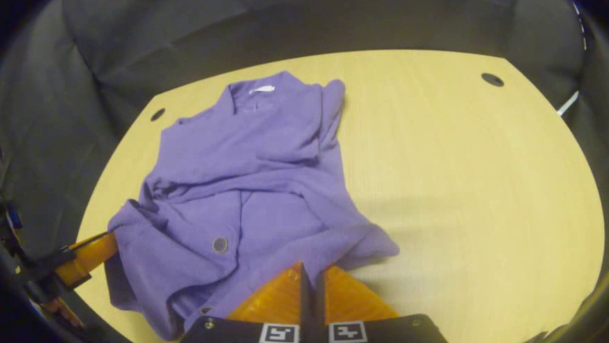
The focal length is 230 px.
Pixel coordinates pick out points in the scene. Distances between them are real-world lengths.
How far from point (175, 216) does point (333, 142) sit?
0.26 meters

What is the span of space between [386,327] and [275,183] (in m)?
0.22

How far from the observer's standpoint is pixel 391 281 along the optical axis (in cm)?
19.0

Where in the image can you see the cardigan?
[241, 158]

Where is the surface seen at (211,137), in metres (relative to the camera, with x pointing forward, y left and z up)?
(0.377, 0.170, 0.070)

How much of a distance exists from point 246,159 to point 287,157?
0.06 meters

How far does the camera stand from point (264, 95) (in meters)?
0.43

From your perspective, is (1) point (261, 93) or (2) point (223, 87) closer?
(1) point (261, 93)

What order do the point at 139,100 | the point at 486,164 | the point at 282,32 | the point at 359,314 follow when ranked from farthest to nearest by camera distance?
1. the point at 139,100
2. the point at 282,32
3. the point at 486,164
4. the point at 359,314

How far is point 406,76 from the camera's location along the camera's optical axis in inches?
14.83

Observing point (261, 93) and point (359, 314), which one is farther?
point (261, 93)

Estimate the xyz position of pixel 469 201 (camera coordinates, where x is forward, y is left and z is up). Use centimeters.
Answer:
(21.2, -19.7, -4.1)

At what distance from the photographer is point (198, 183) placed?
0.29 m

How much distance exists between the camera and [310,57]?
19.73 inches

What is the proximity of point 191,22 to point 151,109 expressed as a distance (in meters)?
0.36

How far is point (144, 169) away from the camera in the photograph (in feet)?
1.32

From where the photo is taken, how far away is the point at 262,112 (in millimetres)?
368

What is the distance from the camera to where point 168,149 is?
385 mm
